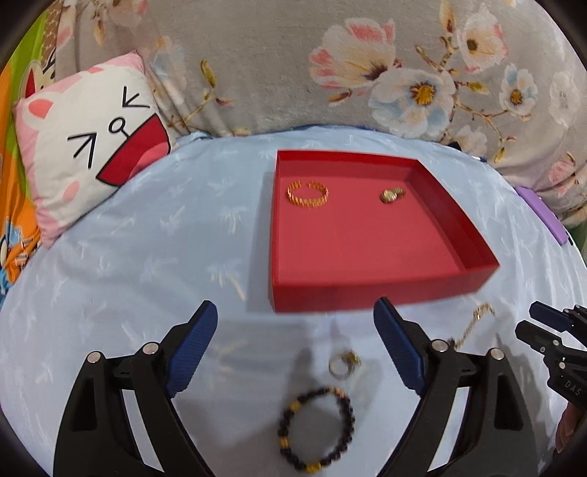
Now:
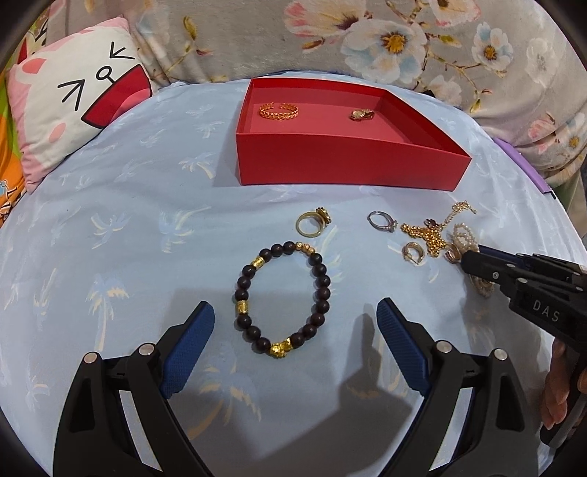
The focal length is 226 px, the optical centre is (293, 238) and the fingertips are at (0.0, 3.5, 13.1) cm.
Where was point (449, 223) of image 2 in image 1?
[468, 336]
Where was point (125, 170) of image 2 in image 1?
[148, 264]
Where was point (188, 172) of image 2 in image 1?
[218, 285]
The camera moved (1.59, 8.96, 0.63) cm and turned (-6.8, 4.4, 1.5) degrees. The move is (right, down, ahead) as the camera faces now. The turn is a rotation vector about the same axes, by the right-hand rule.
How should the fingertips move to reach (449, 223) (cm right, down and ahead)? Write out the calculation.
Match in image 1: (468, 336)
Lens distortion: too large to triangulate
Depth ≈ 17.9 cm
Right of the camera ≈ 15.0 cm
Down from the camera ≈ -1.4 cm
Offset = (right, down, depth) - fingertips = (15.0, -1.4, 17.9) - (0.0, 3.5, 13.1) = (15.0, -4.9, 4.8) cm
Between the fingers? no
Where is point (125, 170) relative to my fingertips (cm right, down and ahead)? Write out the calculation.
Match in image 1: (148, 264)
Lens distortion: too large to triangulate
Depth ≈ 20.2 cm
Right of the camera ≈ -19.8 cm
Down from the camera ≈ -8.0 cm
Offset = (right, down, depth) - fingertips = (-19.8, -8.0, 20.2) - (0.0, 3.5, 13.1) = (-19.8, -11.5, 7.1) cm
Between the fingers? no
